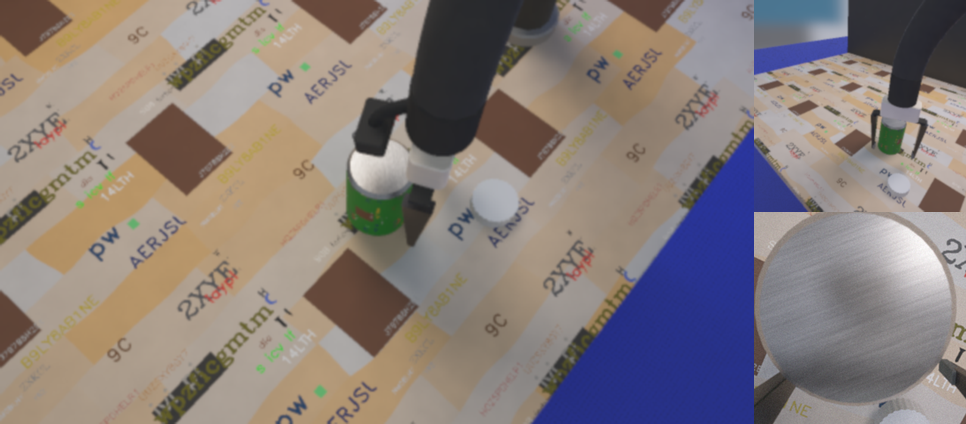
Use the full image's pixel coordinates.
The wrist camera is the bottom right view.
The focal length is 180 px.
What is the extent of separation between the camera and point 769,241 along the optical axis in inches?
6.35

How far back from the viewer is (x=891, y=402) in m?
0.182

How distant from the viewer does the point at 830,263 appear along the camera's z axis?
58mm

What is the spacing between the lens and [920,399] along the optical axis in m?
0.186
